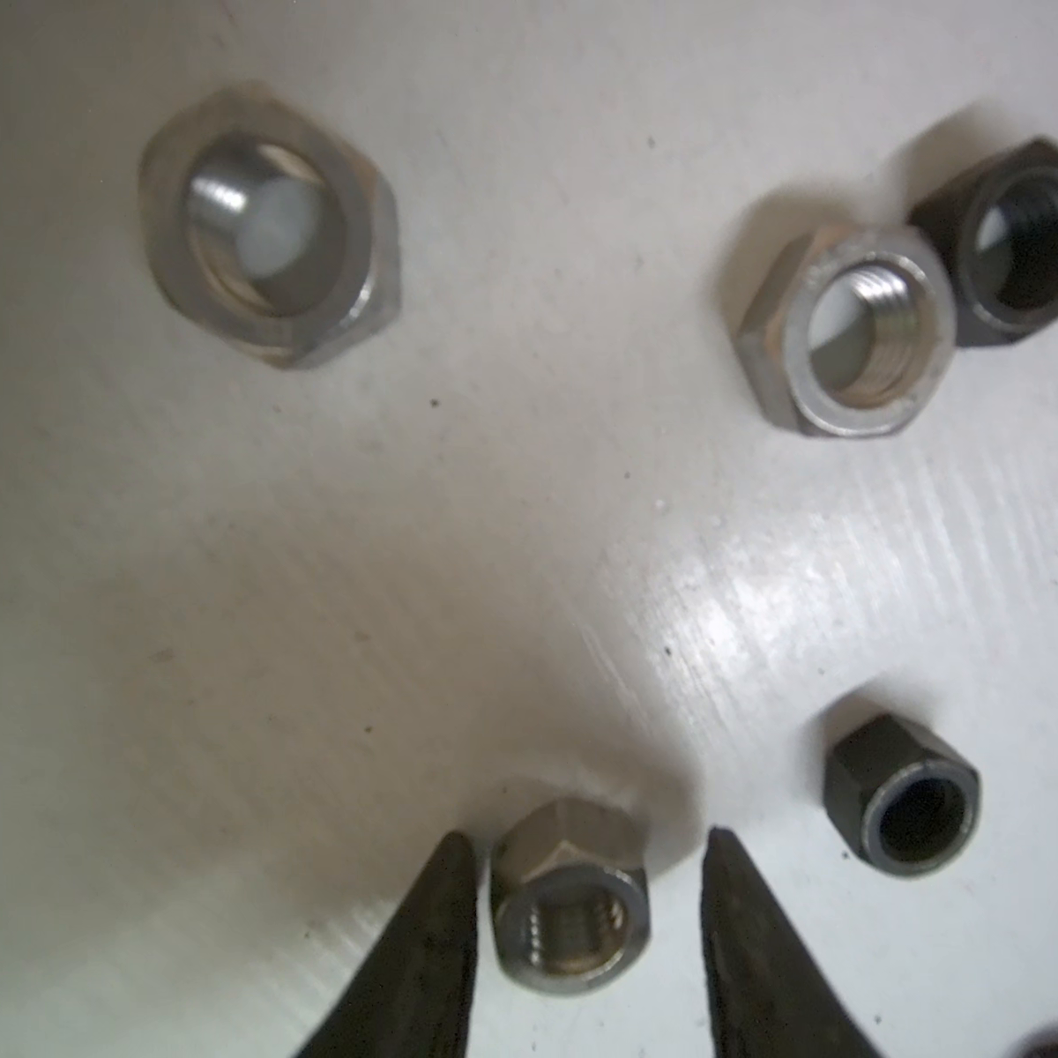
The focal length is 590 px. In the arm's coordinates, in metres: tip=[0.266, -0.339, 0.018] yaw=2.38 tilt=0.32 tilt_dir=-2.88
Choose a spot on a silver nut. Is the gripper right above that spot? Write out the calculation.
Silver nut: at (569, 892)
Where the gripper would land: (595, 860)
Gap right in the picture ~ -0.006 m
Gap up in the picture ~ -0.003 m
Picture right, in the arm's axes = (cos(yaw), sin(yaw)) = (cos(2.38), sin(2.38)) = (-0.724, 0.690)
Picture up, in the arm's axes = (-sin(yaw), cos(yaw)) = (-0.690, -0.724)
Move = gap right * picture right + gap up * picture up = -0.006 * (-0.724, 0.690) + (-0.003) * (-0.690, -0.724) = (0.006, -0.002) m
New position = tip + move = (0.266, -0.339) + (0.006, -0.002) = (0.272, -0.341) m
Distance to move = sqrt(0.006**2 + (-0.002)**2) = 0.006 m
Lined up (within 0.02 m)? 0.006 < 0.02, so yes
